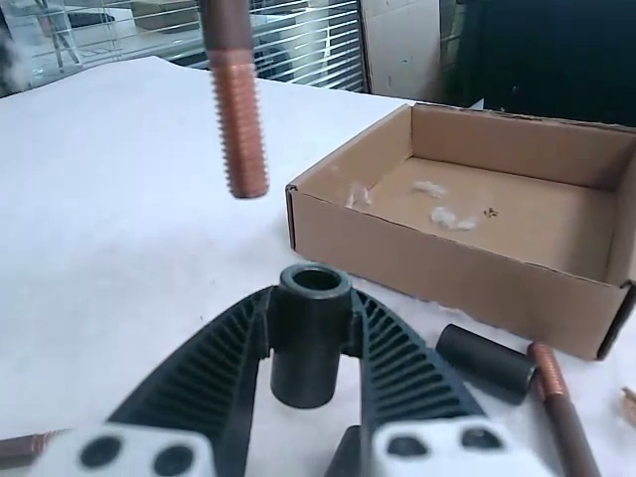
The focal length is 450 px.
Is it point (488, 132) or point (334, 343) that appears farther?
point (488, 132)

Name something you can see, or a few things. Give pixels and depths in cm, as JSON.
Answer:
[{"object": "brown cardboard box", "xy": [418, 260], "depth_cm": 20.8}, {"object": "black cylindrical sleeve", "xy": [310, 349], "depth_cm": 12.7}]

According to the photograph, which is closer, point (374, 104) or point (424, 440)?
point (424, 440)

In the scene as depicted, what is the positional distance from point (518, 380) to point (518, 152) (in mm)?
192

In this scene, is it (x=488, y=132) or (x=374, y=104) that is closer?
(x=488, y=132)

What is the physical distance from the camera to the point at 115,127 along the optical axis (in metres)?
0.44

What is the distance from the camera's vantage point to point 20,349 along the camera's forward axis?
0.682 feet

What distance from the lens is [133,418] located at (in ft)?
0.26

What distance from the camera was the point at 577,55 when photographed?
0.56 m

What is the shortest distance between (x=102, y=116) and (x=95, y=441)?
1.534ft

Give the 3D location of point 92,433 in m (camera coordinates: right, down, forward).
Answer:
(-0.039, 0.032, 0.074)

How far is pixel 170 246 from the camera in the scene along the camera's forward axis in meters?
0.27

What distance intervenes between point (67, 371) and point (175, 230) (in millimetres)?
110

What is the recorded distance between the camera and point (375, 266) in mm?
226

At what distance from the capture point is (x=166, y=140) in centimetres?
40.7

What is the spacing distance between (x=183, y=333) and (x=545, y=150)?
254 millimetres

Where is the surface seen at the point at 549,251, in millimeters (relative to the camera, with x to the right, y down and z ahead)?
(121, 7, 244)

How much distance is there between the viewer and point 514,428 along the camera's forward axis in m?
0.17
